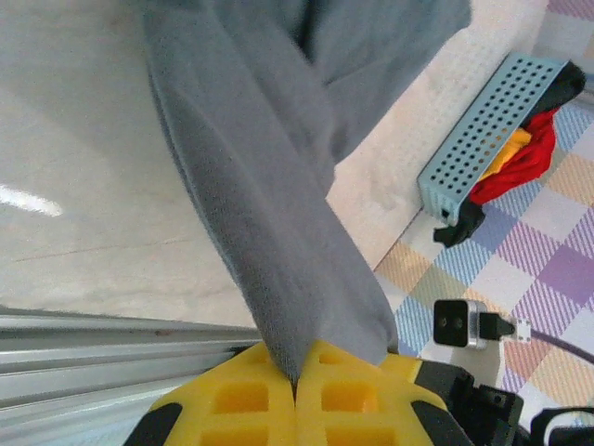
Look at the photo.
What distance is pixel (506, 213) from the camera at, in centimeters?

76.8cm

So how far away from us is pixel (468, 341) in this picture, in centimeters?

29.4cm

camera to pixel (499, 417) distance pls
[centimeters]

25.2cm

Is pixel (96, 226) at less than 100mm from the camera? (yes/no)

no

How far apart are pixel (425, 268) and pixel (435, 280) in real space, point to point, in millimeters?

31mm

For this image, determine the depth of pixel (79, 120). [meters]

0.169m

